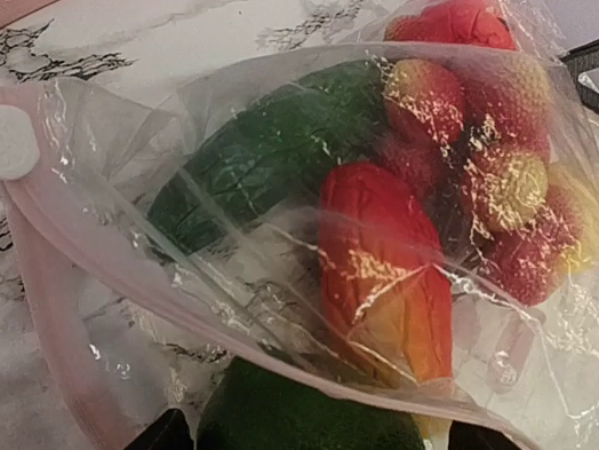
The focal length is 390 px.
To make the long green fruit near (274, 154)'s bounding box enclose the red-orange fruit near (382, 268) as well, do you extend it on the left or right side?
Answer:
right
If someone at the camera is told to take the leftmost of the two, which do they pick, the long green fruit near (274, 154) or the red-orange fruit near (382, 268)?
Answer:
the long green fruit
